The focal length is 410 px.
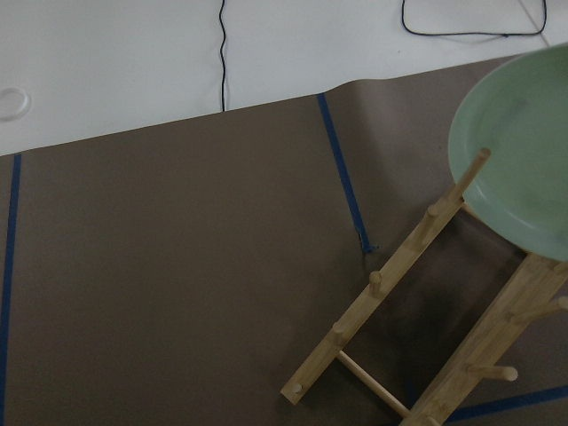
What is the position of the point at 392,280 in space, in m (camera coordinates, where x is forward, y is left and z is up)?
(0.409, -0.108, -0.066)

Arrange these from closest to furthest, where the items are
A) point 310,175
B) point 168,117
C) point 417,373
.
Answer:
point 417,373
point 310,175
point 168,117

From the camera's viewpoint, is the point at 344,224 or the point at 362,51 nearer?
the point at 344,224

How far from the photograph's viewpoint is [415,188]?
46.5 centimetres

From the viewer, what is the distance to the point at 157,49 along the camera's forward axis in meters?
0.67

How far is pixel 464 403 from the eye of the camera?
37.9 cm

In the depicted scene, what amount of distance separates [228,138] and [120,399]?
1.019 feet

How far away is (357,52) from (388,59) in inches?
1.97

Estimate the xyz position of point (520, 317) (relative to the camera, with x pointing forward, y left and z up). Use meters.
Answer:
(0.368, -0.212, -0.092)

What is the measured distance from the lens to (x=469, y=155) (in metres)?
0.36

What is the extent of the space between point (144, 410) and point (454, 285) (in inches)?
13.20

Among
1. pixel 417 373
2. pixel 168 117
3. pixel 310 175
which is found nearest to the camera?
pixel 417 373

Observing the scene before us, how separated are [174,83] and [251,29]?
0.17 metres

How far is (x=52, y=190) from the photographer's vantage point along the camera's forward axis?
501 millimetres

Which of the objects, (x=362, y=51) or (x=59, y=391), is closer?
(x=59, y=391)

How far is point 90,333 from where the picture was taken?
43.5 centimetres

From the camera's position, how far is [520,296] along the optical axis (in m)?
0.38

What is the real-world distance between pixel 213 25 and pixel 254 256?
442 mm

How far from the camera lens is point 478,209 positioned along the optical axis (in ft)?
1.18

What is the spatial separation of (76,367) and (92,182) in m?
0.21

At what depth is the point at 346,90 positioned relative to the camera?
1.719 feet

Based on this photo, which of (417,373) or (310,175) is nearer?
(417,373)

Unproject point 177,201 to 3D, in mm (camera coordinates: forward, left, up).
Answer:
(484, 125, 16)
